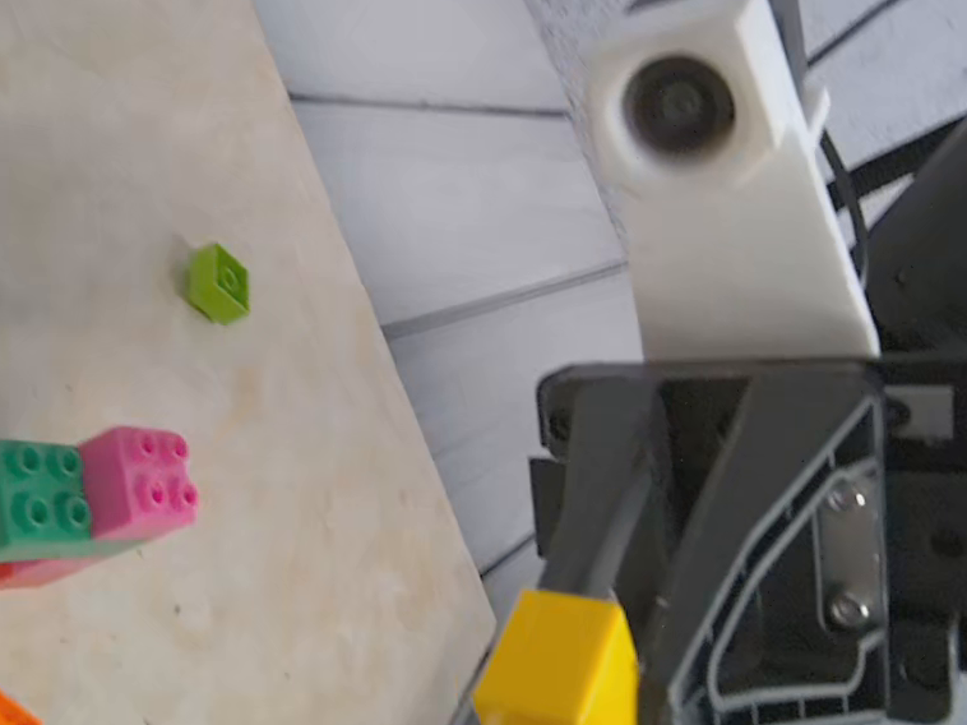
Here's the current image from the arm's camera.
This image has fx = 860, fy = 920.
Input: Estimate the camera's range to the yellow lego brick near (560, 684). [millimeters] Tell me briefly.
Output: Around 121 mm.
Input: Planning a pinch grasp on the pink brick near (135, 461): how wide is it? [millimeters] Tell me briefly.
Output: roughly 34 mm
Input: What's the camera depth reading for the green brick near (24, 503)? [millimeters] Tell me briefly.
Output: I'd say 268 mm.
